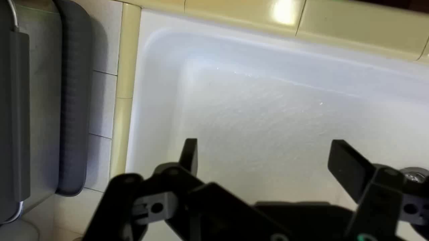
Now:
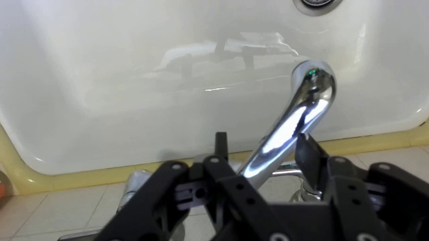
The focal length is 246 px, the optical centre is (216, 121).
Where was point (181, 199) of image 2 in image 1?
on the gripper
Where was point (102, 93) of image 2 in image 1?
hidden
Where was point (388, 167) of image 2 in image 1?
on the gripper
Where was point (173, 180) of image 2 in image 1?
on the gripper
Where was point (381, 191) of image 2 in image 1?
on the gripper
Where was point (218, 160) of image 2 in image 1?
on the gripper
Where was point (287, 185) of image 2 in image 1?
out of view
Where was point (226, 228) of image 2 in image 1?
on the gripper
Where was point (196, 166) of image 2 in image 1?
on the gripper
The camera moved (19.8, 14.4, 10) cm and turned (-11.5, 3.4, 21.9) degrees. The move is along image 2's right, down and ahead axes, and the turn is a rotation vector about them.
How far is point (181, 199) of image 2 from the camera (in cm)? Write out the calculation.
In image 1: it moves with the camera, so can't triangulate
Depth ≈ 11.5 cm
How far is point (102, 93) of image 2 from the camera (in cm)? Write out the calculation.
In image 1: hidden, so can't triangulate
Depth ≈ 55.3 cm
